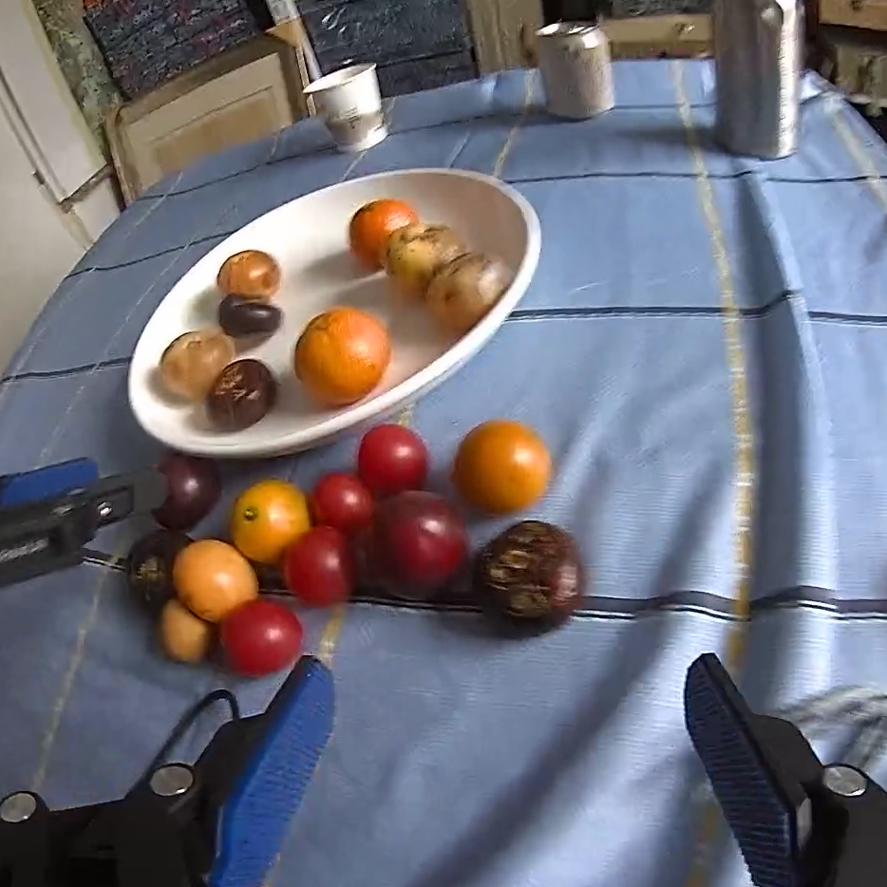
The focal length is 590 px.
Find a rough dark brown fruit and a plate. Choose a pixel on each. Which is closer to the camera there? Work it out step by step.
Rough dark brown fruit: at (532, 577), depth ≈ 19.8 cm
Plate: at (305, 235), depth ≈ 37.2 cm
Compare the depths: 19.8 < 37.2
Closer to the camera: rough dark brown fruit
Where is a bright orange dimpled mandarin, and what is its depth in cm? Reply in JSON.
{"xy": [378, 217], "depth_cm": 31.3}
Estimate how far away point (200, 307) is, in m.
0.35
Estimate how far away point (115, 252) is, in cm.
51.2
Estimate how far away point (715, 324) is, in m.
0.28
